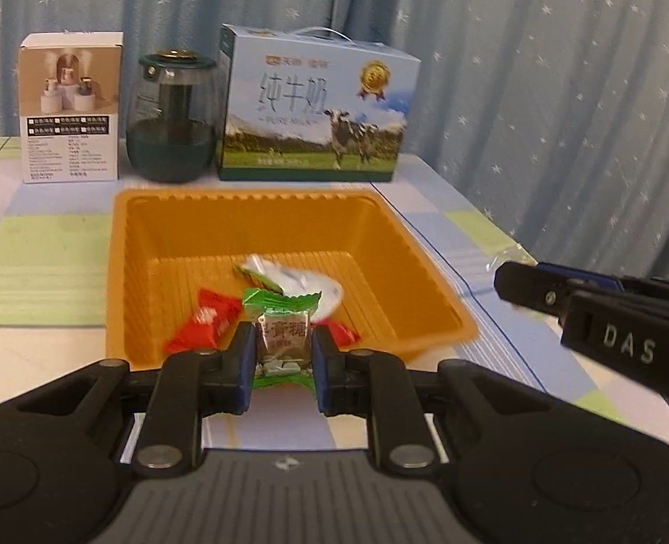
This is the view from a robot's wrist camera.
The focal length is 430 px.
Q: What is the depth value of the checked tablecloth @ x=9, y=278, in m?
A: 0.322 metres
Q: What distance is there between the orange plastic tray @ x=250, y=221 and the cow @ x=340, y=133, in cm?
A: 24.8 centimetres
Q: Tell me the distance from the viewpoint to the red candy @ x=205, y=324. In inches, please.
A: 12.6 inches
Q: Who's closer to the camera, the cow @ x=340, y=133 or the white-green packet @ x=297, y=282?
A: the white-green packet
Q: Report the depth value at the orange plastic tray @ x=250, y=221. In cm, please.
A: 41.8 centimetres
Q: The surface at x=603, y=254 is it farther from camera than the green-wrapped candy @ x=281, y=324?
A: yes
